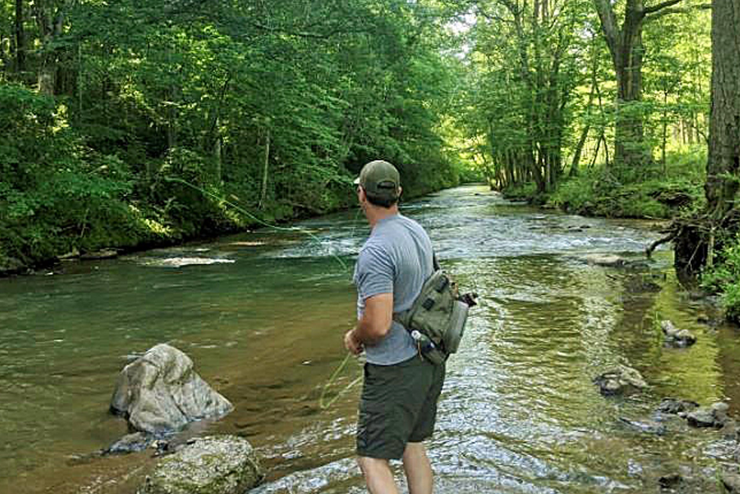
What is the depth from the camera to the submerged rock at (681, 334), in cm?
709.8
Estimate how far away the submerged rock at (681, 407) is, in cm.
519.5
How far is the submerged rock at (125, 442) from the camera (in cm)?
505.1
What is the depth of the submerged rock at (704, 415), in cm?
489.1
